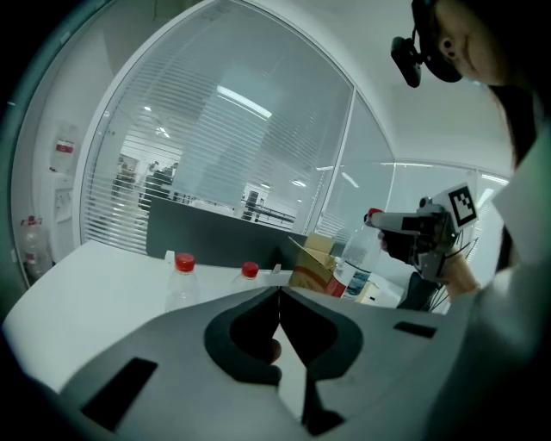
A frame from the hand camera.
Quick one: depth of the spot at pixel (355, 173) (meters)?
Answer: About 0.955 m.
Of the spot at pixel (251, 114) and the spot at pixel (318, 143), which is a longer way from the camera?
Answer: The spot at pixel (318, 143).
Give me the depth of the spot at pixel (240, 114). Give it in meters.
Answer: About 0.487 m.
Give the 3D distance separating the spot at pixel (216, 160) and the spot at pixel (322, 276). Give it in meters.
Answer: About 0.640 m.
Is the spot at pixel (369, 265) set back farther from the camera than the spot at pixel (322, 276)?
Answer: No.
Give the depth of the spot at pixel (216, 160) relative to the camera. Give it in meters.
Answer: About 0.510 m.
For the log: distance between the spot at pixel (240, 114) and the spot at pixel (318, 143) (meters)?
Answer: About 0.495 m.
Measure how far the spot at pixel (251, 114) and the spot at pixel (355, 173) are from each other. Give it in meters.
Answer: About 0.894 m.
